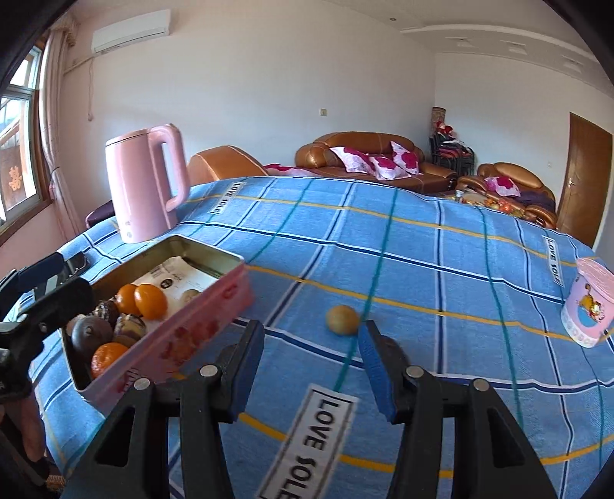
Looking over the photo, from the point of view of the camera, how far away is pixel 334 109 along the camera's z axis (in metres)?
2.395

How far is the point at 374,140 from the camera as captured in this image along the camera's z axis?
2590 millimetres

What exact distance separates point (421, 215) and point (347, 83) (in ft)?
9.658

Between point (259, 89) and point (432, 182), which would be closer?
point (259, 89)

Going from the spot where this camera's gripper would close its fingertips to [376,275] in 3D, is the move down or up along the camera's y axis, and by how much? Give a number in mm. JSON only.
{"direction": "up", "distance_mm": 24}

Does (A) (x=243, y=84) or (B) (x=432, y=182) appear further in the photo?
(B) (x=432, y=182)

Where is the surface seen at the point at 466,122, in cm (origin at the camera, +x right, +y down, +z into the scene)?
(265.2, -239.6, 277.6)

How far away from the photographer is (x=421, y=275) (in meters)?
0.259

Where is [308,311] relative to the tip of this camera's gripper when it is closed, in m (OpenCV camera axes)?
(-0.002, 0.008, 0.092)

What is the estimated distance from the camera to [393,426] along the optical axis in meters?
0.125

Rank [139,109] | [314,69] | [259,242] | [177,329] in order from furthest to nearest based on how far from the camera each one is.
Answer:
[314,69] > [139,109] > [259,242] > [177,329]

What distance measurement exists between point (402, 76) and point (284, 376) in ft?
13.407

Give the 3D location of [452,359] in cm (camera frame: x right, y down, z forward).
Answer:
(12.2, 8.1, 16.3)

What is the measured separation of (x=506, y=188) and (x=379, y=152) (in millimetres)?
1763

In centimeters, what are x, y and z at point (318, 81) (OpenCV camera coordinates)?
(10.3, -209.9, 211.4)

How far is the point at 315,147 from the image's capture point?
2266mm

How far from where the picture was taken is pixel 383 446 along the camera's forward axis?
4.46 inches

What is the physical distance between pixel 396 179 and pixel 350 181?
215.0cm

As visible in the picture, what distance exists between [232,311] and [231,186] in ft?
1.081

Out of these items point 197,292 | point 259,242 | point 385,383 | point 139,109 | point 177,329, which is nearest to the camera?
point 385,383

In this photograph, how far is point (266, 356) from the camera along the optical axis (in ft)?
0.585

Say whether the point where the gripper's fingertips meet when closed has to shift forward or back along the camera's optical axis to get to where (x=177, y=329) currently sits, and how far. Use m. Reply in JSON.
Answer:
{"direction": "forward", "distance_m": 0.028}

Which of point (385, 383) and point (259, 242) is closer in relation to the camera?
point (385, 383)

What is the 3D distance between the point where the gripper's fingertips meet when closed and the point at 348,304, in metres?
0.108

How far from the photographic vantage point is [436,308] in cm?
21.7

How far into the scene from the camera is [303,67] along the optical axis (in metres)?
1.937

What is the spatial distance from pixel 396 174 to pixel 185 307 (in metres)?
2.517
